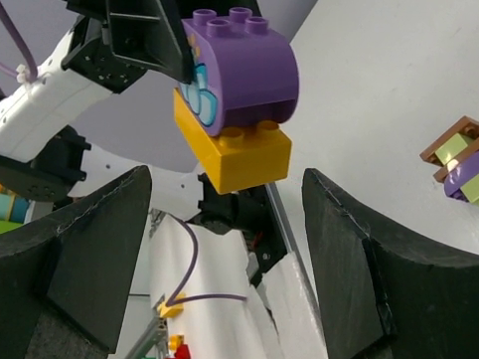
true width of the purple lego at pixel (245, 85):
3.9 cm.
